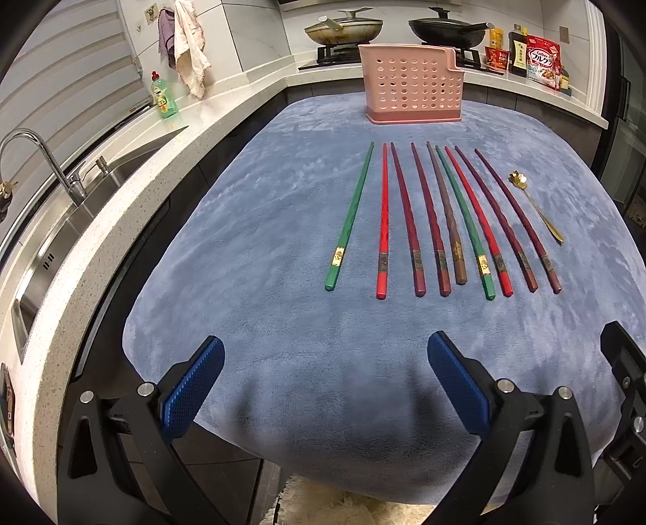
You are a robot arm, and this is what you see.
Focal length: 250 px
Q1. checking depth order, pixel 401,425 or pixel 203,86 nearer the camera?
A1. pixel 401,425

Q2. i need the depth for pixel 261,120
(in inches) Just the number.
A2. 21.8

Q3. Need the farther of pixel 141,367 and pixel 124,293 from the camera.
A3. pixel 124,293

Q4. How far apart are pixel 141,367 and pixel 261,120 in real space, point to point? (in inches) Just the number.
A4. 23.7

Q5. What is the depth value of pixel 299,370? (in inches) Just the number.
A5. 6.1

